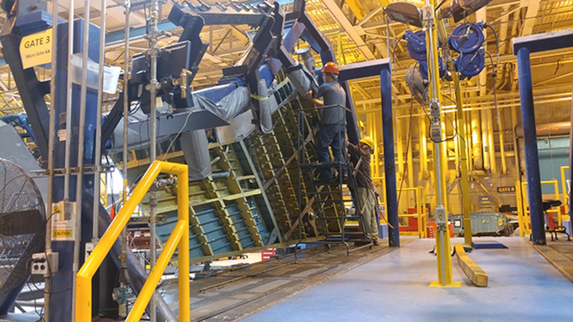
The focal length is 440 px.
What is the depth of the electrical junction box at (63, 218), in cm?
308.6
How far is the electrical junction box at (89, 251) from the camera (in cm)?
272.3
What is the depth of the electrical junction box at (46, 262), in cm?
307.4
